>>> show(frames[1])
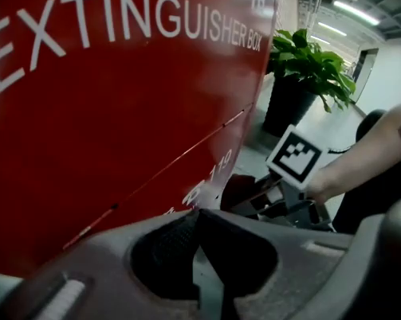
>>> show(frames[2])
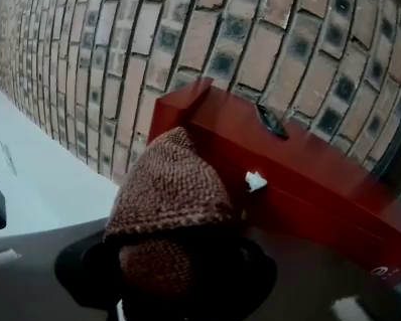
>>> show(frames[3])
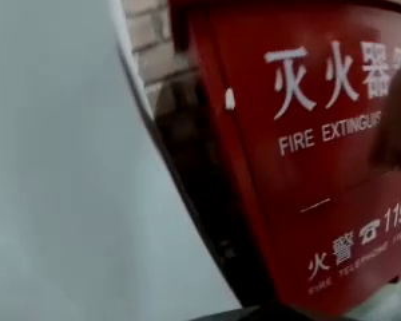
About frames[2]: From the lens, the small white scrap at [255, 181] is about 3.7 inches away.
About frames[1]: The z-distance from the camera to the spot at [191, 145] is 4.0 inches.
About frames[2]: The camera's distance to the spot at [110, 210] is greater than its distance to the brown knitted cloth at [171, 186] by 12.8 inches.
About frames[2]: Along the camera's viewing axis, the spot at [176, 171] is 3.8 inches out.
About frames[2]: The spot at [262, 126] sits 5.4 inches from the camera.
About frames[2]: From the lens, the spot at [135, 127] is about 14.0 inches away.
